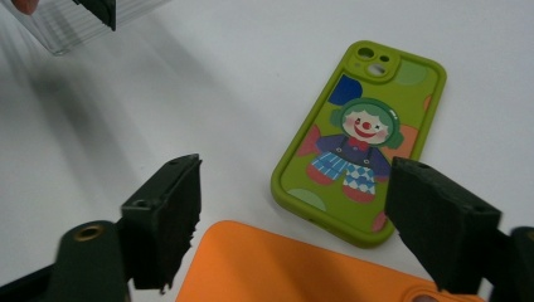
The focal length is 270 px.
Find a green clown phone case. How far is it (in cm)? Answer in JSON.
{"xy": [365, 126], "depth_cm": 18.2}
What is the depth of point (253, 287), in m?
0.141
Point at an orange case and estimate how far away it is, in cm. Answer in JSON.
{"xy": [252, 266], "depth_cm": 14.6}
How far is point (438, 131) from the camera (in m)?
0.187
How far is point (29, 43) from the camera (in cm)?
27.6
